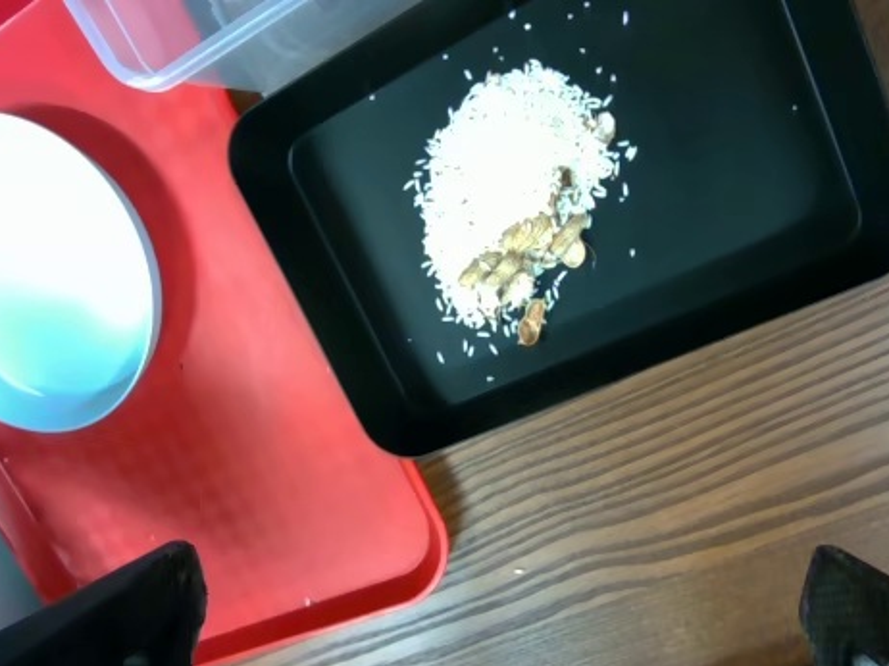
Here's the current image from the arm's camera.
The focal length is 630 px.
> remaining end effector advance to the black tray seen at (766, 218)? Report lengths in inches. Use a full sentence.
The fingertips would draw even with the black tray seen at (766, 218) after a forward move of 8.7 in.
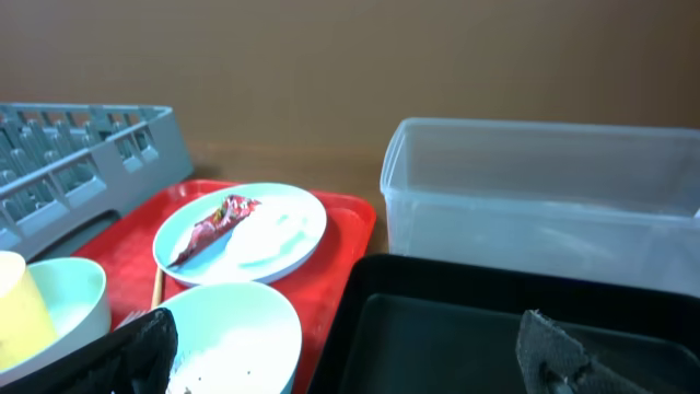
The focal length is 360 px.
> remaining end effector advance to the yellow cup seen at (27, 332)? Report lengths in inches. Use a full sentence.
The fingertips would draw even with the yellow cup seen at (27, 332) after a forward move of 4.1 in.
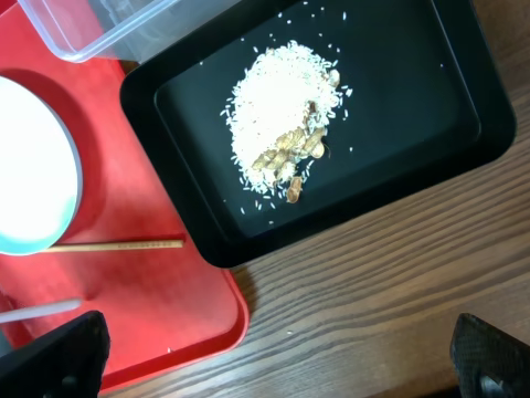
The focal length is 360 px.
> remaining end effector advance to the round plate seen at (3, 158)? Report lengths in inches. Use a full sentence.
The fingertips would draw even with the round plate seen at (3, 158) after a forward move of 11.1 in.
